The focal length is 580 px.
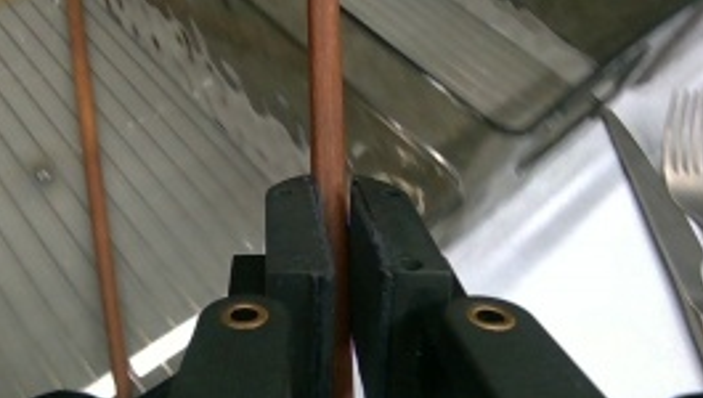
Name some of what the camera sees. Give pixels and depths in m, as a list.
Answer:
- chopstick (327,70): 0.108 m

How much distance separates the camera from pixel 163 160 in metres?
0.237

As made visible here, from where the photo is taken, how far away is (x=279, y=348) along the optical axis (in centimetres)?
6.3

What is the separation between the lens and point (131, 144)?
0.238 m

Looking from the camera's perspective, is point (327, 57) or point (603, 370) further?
point (603, 370)

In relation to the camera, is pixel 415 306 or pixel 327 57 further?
pixel 327 57

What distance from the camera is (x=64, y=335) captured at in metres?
0.187

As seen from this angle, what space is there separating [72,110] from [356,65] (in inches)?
5.11

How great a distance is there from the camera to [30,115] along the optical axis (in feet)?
0.771

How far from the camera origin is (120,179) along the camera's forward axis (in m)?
0.227

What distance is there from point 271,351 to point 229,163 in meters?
0.189

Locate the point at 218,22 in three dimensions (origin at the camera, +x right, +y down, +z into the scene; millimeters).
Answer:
(-51, -67, 214)

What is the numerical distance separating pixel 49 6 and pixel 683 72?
35.5cm

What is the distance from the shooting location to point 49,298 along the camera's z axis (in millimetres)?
193

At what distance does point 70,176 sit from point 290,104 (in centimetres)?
9.7

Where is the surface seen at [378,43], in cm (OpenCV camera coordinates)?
(0.8, -5.2, 19.5)

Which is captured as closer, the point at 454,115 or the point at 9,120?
the point at 454,115

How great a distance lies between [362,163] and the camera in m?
0.195
